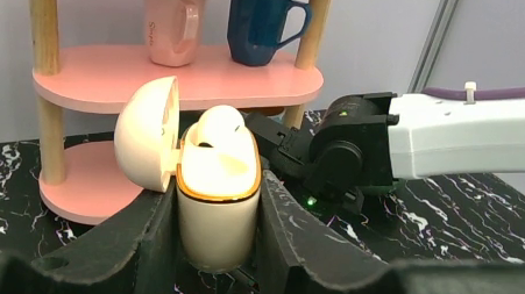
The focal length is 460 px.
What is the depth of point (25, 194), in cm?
64.2
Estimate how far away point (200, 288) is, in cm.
54.2
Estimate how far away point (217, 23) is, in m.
0.796
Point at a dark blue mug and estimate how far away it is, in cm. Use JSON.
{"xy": [261, 1], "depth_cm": 59.6}
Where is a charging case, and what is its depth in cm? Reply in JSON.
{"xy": [214, 160], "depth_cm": 12.2}
